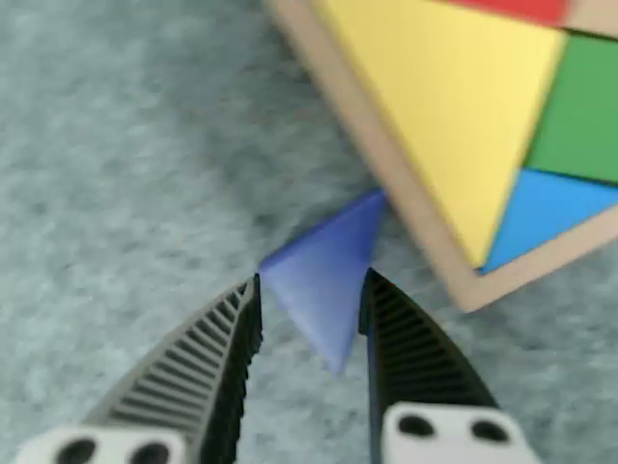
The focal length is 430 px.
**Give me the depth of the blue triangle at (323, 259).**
0.141m.

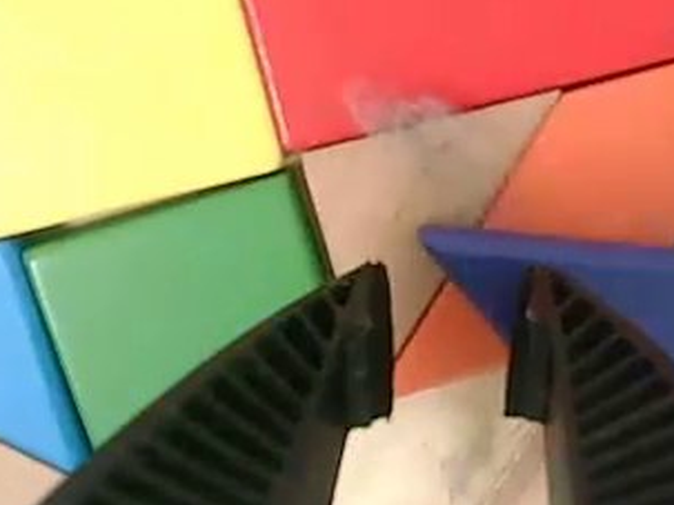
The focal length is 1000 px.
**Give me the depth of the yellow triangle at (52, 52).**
0.131m.

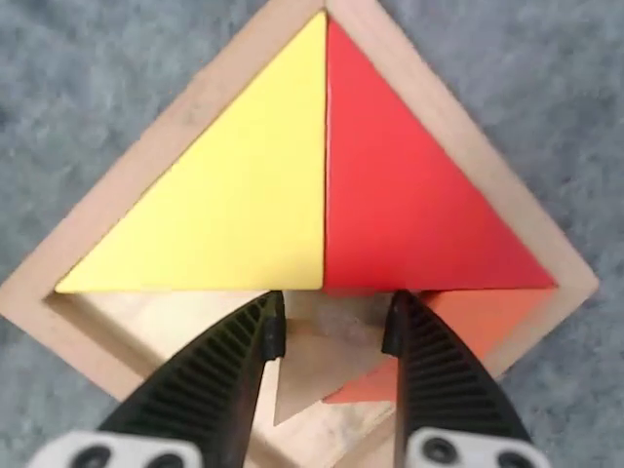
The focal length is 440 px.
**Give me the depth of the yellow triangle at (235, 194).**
0.116m.

